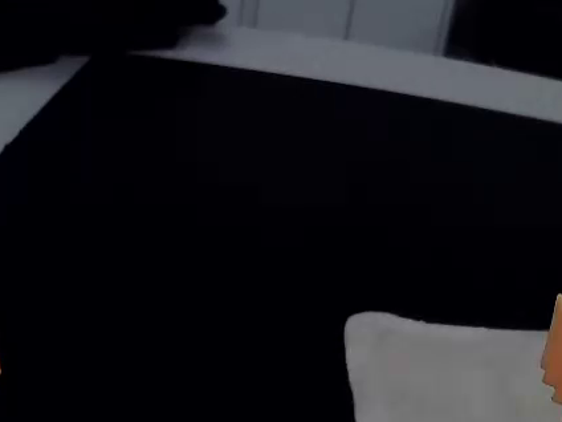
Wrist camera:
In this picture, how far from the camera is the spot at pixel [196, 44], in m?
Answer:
Depth: 0.997 m.
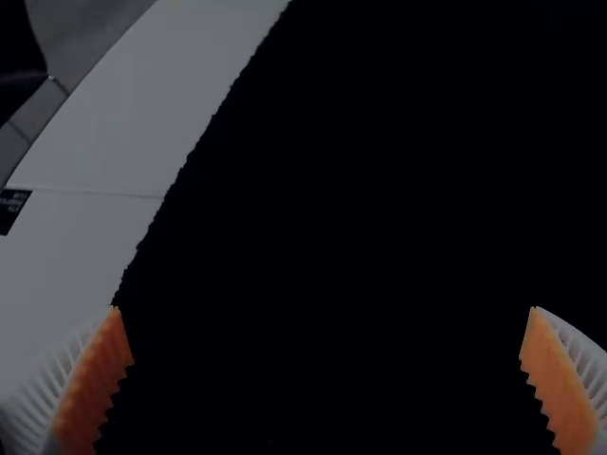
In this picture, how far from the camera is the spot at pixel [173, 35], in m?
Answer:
Depth: 0.492 m.
